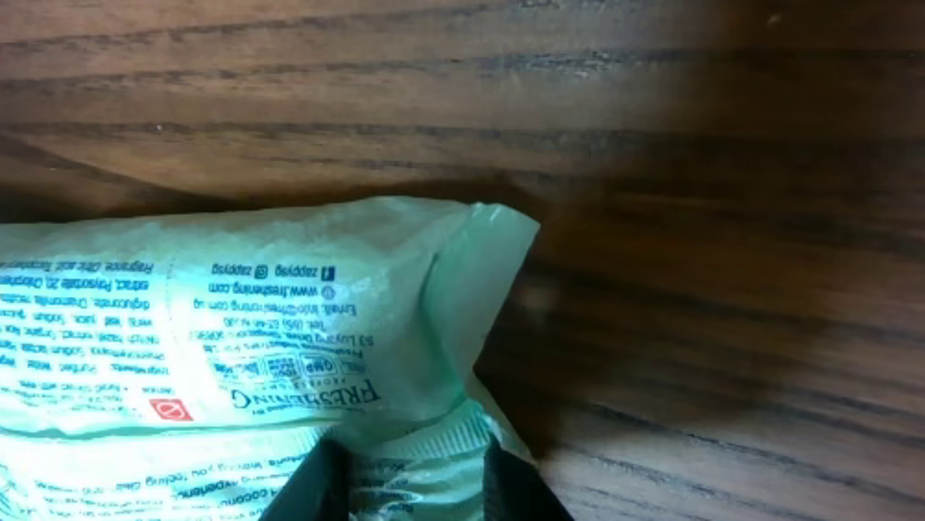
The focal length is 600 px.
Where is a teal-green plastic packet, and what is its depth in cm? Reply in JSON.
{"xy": [283, 315], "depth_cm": 7.7}
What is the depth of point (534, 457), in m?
0.099
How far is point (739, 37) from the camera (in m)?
0.061
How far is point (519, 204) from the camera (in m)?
0.079
